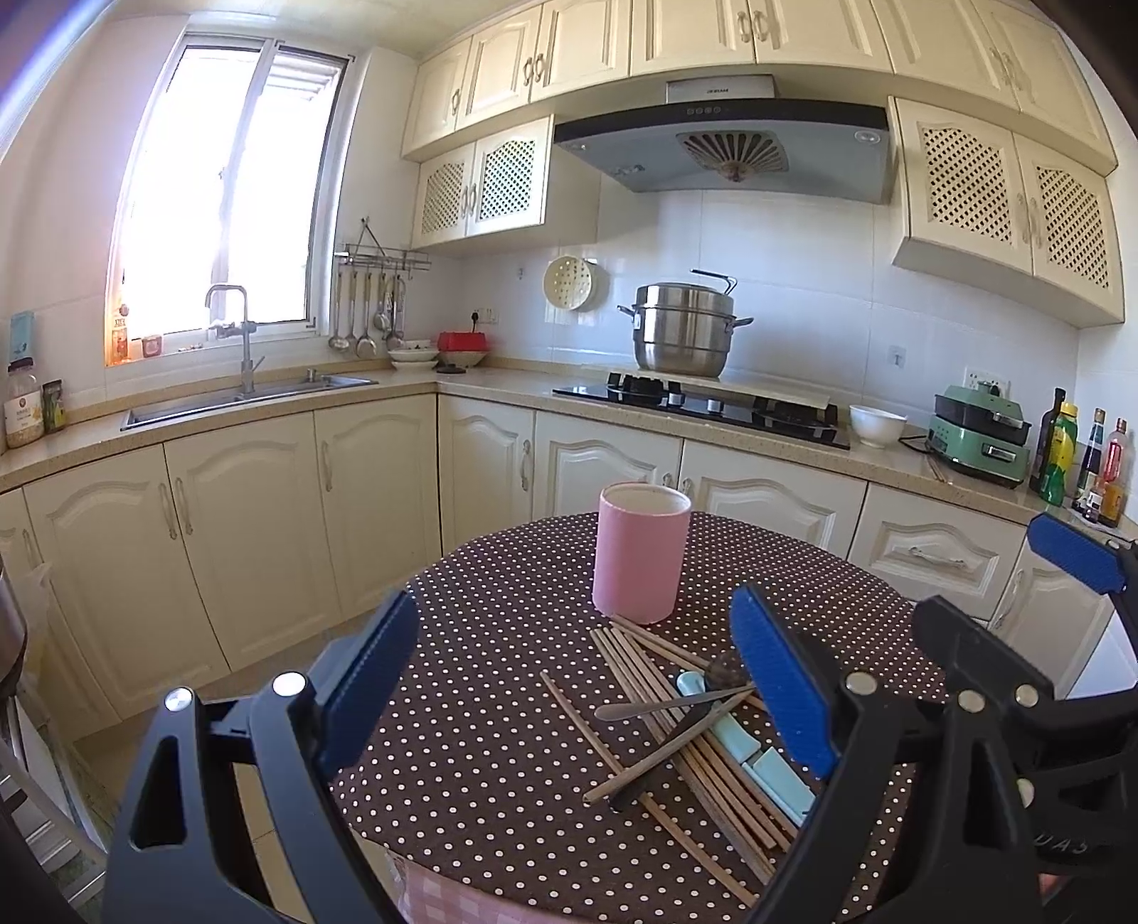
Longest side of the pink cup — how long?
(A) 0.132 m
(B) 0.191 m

(A)

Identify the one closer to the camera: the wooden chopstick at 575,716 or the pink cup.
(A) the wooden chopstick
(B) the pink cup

(A)

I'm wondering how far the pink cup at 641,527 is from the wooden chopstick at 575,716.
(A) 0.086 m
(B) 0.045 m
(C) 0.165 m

(C)

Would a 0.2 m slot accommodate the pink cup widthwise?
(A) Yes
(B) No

(A)

